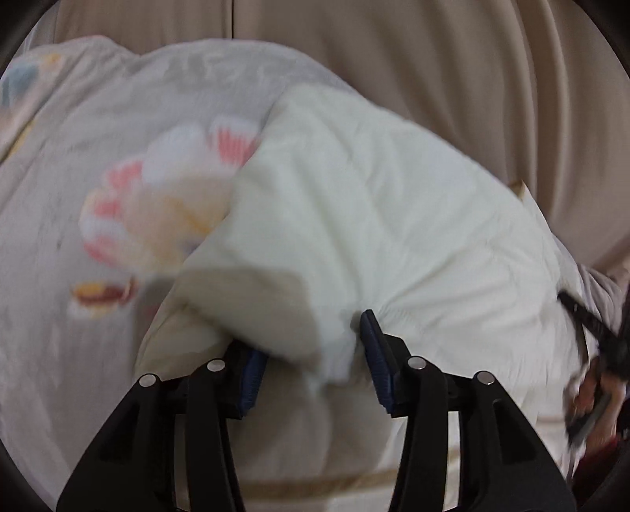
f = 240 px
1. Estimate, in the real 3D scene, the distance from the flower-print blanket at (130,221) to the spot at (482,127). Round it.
Straight line: 42 centimeters.
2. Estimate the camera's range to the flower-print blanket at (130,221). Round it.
The camera is 13 centimeters from the flower-print blanket at (130,221).
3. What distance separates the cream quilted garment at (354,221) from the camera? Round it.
14 centimeters, roughly.
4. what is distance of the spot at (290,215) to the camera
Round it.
I'd estimate 13 centimeters.
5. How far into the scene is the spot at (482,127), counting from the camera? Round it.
Roughly 25 centimeters.
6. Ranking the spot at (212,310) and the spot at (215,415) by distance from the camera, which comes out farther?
It would be the spot at (212,310).
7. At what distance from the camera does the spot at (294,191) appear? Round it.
13 centimeters from the camera.
